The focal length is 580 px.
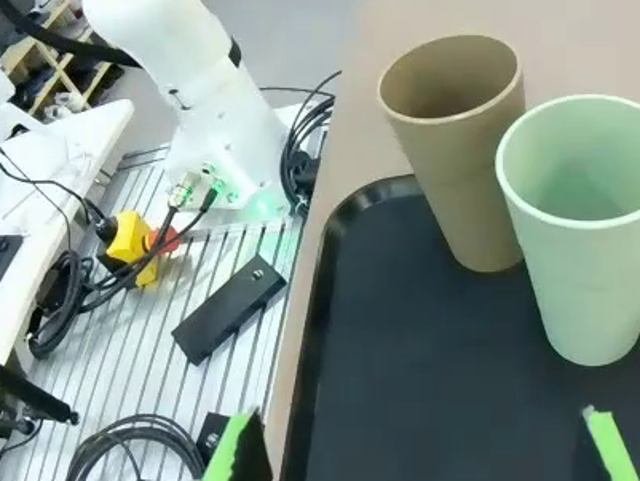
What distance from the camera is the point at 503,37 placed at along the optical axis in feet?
1.94

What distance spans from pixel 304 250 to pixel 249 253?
25.9cm

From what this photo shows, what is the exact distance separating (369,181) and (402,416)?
0.764ft

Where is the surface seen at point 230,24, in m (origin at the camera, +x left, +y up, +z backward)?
(0.536, 1.238, -3.118)

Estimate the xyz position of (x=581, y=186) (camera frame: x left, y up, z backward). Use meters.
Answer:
(-0.147, 0.032, -0.298)

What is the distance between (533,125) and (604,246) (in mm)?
78

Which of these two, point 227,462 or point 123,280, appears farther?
point 123,280

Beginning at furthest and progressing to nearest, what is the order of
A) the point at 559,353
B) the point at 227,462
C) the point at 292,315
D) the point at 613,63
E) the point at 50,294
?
1. the point at 50,294
2. the point at 613,63
3. the point at 292,315
4. the point at 559,353
5. the point at 227,462

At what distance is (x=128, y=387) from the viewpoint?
0.69m

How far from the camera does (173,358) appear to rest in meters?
0.69

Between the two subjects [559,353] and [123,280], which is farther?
[123,280]

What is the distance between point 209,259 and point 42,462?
367mm

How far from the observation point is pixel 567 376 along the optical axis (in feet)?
1.11

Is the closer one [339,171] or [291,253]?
[339,171]

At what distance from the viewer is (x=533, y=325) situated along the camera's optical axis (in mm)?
369

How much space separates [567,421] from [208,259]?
0.55 m

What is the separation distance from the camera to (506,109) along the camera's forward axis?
0.29 metres

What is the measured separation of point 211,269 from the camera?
0.76 m

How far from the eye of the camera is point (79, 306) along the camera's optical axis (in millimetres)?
762

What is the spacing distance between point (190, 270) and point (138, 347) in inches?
5.01

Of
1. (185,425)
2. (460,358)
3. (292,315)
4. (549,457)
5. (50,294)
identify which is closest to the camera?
(549,457)

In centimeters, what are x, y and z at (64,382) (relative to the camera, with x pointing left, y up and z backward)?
(36.8, -19.6, -74.3)

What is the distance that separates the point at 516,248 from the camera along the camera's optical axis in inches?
15.26
